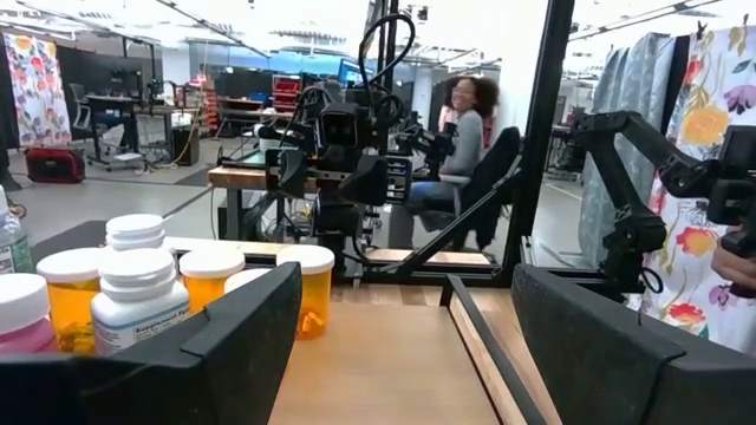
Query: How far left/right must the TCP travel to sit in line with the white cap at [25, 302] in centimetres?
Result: Left 19.6 cm.
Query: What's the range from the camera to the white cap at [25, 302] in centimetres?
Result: About 19.8 cm.
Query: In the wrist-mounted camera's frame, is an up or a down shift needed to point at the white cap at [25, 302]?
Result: Down.
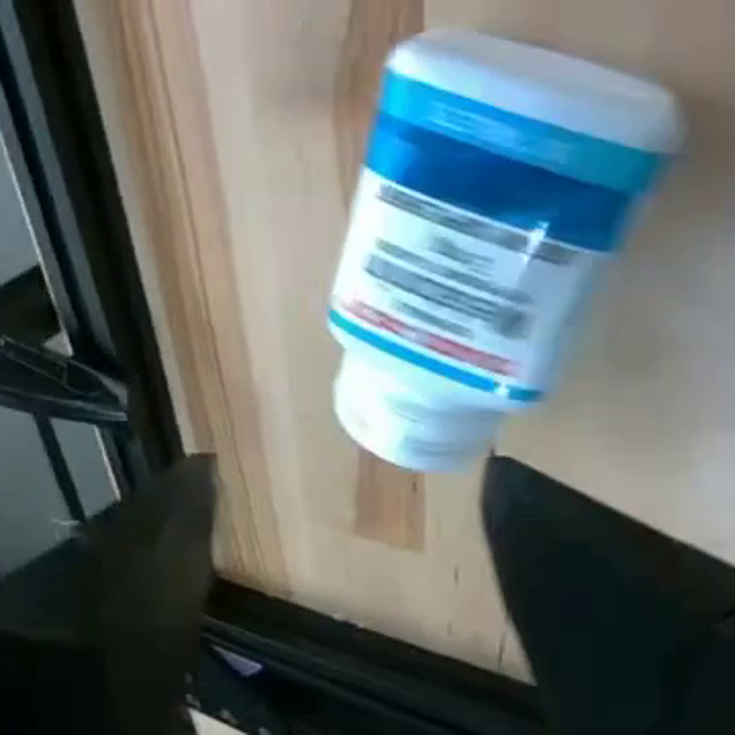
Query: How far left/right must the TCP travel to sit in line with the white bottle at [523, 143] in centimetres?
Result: Right 2.7 cm.
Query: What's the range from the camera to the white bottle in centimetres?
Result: About 11.0 cm.
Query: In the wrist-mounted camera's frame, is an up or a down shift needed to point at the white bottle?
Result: Up.
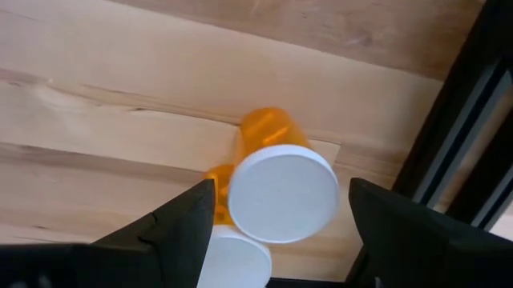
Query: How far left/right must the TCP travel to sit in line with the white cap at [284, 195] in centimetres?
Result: Left 0.2 cm.
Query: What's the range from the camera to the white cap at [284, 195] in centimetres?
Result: About 10.5 cm.
